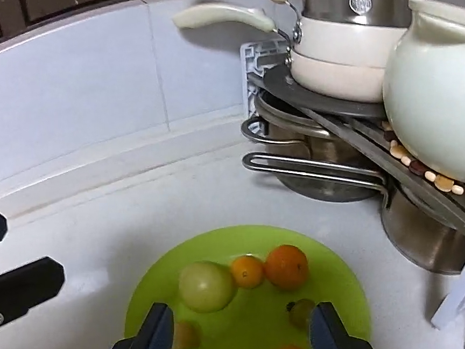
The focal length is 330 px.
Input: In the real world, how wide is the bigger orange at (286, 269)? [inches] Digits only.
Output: 1.6
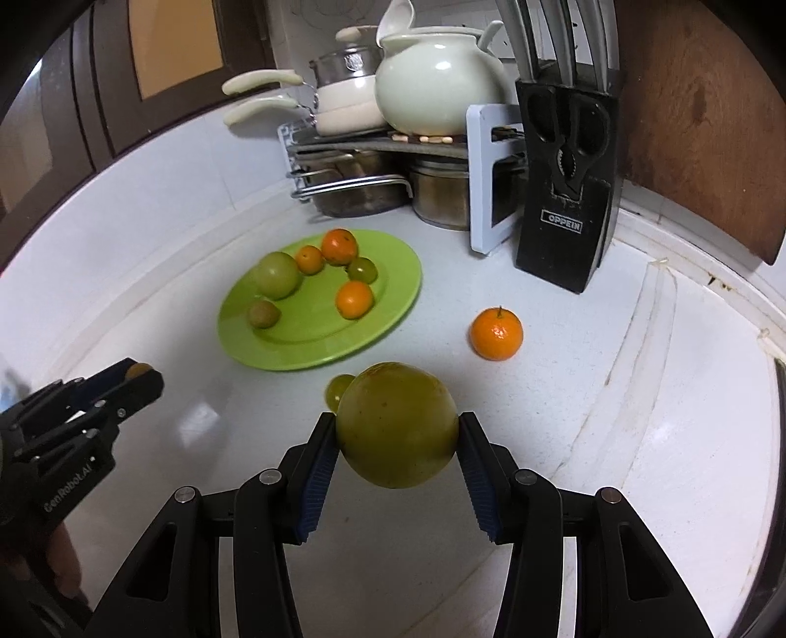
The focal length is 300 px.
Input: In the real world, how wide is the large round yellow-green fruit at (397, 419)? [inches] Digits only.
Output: 1.7
